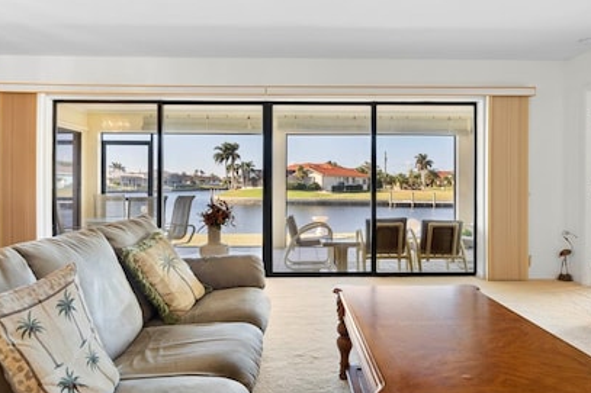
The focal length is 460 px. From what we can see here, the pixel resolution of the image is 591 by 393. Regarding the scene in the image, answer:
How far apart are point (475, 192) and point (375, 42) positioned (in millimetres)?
2175

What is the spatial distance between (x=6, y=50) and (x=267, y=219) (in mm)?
3240

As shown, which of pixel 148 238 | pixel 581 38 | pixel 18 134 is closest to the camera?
pixel 148 238

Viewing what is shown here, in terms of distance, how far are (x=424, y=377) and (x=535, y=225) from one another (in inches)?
173

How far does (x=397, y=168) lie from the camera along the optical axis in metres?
5.35

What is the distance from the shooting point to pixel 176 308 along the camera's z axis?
229 cm

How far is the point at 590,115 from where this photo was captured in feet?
15.5

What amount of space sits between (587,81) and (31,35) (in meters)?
5.49

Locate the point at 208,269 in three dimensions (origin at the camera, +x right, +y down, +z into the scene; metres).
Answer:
(-0.53, 0.44, 2.88)

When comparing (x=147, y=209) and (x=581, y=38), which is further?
(x=147, y=209)

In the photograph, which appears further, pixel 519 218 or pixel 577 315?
pixel 519 218

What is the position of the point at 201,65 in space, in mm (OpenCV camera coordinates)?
(-1025, -1429, 5063)

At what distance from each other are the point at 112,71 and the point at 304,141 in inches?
87.5

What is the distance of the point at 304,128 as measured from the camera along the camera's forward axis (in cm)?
535

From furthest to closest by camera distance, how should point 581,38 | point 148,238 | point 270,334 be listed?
point 581,38 > point 270,334 > point 148,238

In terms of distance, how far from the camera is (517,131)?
503 centimetres

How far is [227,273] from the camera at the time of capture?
2876 mm

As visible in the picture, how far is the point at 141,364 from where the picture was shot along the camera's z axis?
171 centimetres

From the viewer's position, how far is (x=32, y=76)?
501 centimetres

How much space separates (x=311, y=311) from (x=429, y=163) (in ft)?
7.95

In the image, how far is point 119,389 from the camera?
148 cm

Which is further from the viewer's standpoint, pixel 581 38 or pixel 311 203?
pixel 311 203

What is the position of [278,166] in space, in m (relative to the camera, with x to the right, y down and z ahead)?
(-0.20, -0.36, 5.36)
